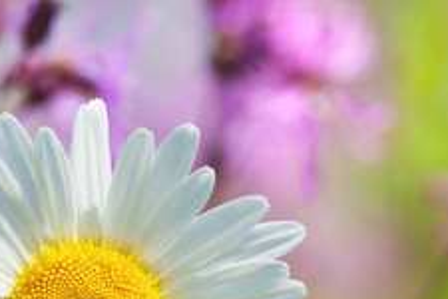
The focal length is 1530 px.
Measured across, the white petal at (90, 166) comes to 0.4 cm.
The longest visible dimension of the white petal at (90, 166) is 1.5 cm.
